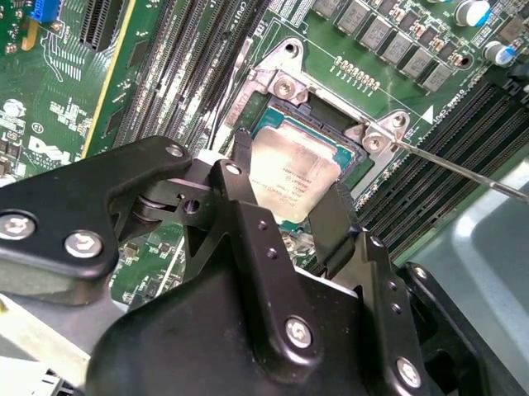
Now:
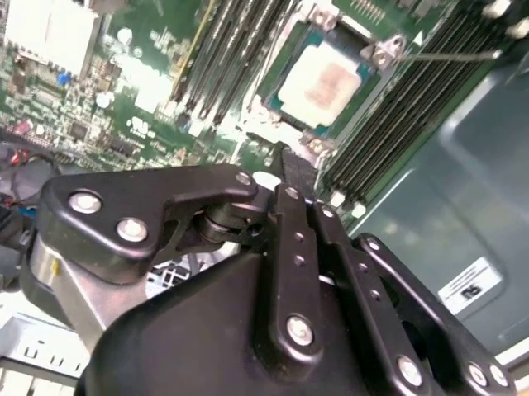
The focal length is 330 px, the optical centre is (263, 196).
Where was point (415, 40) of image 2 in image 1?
[423, 117]
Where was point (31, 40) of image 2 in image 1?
out of view
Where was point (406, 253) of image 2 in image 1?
out of view
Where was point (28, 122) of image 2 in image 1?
out of view
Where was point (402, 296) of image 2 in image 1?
on the gripper
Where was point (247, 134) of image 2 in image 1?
hidden
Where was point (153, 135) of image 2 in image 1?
hidden
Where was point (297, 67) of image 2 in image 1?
[255, 153]
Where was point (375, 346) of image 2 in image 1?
on the gripper
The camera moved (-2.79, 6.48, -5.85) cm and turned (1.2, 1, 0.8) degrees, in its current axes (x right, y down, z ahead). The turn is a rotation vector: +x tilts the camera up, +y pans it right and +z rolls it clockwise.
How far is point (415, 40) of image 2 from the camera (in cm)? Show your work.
Same point in image 1: (423, 117)
Lens distortion: small
Corrected for the turn = (423, 117) rotated by (-1.2, -1, -0.8) degrees = (414, 123)
Disparity in y = 123 − 40 = 83 px
Pixels from centre = 123 − 196 = -73 px
Depth = (focal length × move down − pixels from centre × move ahead) ÷ disparity = (330 × 6.48 − (-73) × (-5.85)) ÷ 83 = (2138.4 − 427.05) ÷ 83 = 1711.35 ÷ 83 = 20.6 cm
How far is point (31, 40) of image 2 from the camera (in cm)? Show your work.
Same point in image 1: out of view, so can't triangulate
Depth by eye ≈ 19.7 cm
